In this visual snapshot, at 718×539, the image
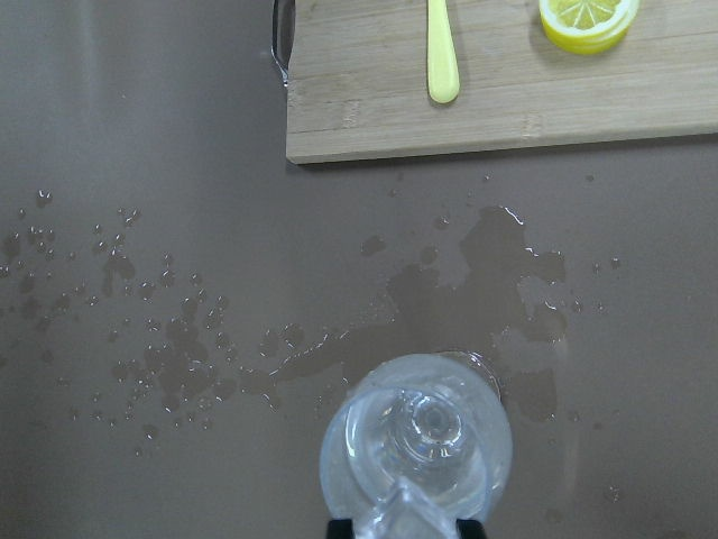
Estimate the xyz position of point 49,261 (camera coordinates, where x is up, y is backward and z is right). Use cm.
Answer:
(0.6, -47.9, -28.7)

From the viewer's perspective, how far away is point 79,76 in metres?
0.50

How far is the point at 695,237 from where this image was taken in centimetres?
34.9

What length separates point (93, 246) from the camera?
0.47 m

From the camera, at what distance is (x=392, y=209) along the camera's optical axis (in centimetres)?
40.7

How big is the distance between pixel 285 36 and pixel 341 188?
0.15m

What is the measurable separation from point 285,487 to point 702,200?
1.199 feet

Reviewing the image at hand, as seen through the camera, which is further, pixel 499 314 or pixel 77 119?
pixel 77 119

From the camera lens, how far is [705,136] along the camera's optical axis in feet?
1.17

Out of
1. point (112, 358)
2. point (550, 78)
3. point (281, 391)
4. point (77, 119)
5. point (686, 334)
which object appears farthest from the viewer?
point (77, 119)

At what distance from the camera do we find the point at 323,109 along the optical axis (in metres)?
0.42

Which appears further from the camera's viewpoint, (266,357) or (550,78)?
(266,357)

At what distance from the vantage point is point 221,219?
1.450 feet

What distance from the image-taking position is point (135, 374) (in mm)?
445

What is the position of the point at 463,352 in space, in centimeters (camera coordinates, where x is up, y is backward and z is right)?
(-6.2, -37.8, 7.6)

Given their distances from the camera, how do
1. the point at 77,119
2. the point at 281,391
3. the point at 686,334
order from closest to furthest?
1. the point at 686,334
2. the point at 281,391
3. the point at 77,119

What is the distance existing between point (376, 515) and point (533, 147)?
0.30 m

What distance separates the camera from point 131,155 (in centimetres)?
47.0

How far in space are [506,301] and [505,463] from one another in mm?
172

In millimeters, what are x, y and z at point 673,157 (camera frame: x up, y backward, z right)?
(77, -360, 219)

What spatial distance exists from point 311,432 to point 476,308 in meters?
0.16

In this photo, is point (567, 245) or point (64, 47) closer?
point (567, 245)

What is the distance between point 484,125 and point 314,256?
6.46 inches
